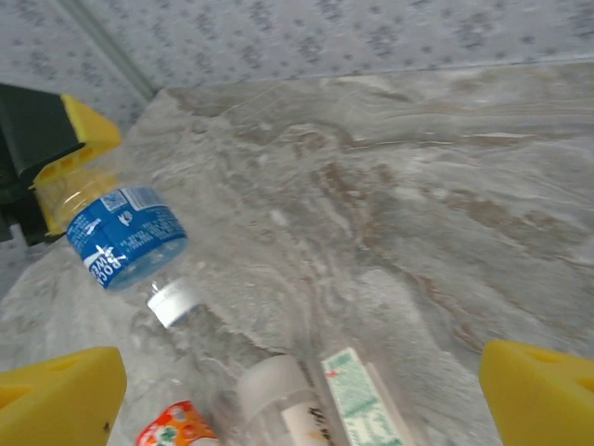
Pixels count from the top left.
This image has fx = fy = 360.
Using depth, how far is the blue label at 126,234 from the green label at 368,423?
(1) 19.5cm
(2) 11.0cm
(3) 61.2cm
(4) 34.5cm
(1)
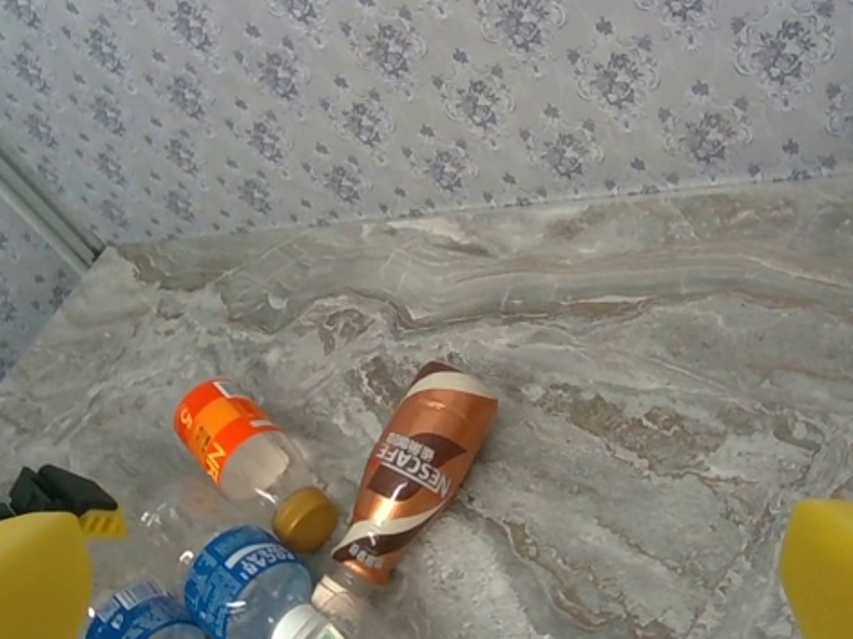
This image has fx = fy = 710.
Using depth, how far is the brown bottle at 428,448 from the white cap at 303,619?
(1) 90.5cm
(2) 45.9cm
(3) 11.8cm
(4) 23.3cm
(3)
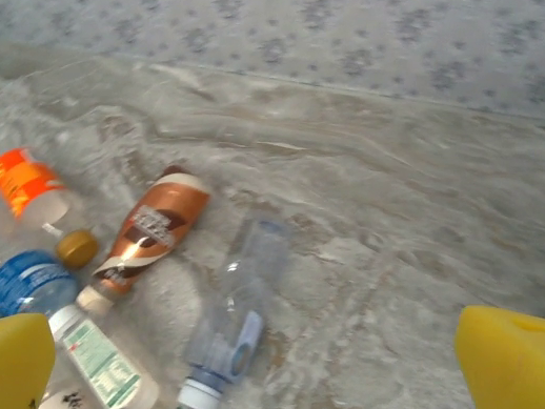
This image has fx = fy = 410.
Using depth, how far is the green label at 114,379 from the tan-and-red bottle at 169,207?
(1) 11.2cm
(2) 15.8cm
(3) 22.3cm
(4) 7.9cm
(2)
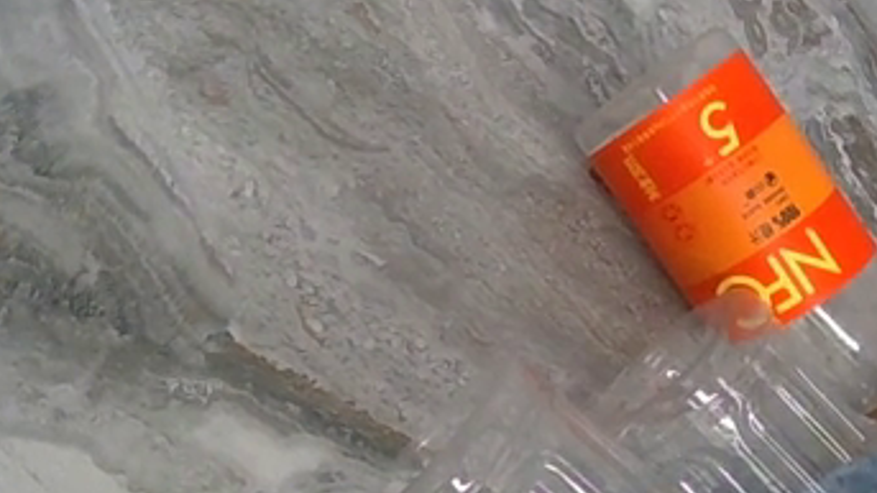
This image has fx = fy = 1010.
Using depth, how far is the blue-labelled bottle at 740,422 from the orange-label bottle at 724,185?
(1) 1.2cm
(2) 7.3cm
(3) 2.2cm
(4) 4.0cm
(2)
